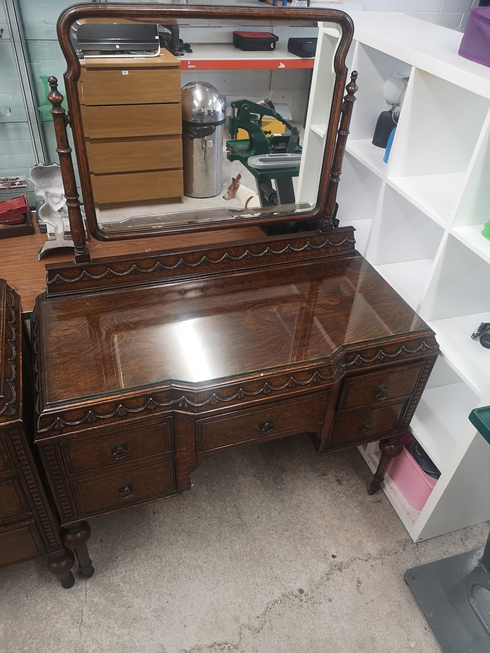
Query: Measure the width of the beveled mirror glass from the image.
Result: It's about 2.5ft across.
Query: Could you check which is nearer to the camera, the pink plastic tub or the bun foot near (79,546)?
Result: It looks like the bun foot is nearer.
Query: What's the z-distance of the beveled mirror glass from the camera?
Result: The beveled mirror glass sits about 6.4ft away.
